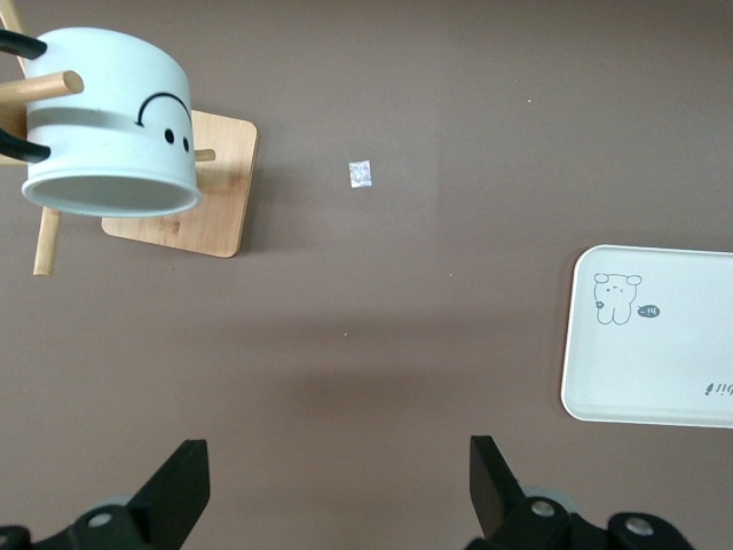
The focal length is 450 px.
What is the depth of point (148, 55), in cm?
24.4
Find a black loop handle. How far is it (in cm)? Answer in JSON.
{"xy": [18, 45], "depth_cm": 21.8}
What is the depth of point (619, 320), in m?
0.54
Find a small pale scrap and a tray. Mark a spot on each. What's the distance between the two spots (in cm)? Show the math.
Small pale scrap: at (360, 171), depth: about 52.3 cm
Tray: at (649, 329), depth: about 54.5 cm
Gap in the image plane: about 40.5 cm
Depth gap = 54.5 - 52.3 = 2.2 cm
Straight-line distance = sqrt(gap in the image plane^2 + depth gap^2) = sqrt(40.5^2 + 2.2^2) = 40.6 cm
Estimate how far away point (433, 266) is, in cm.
53.5
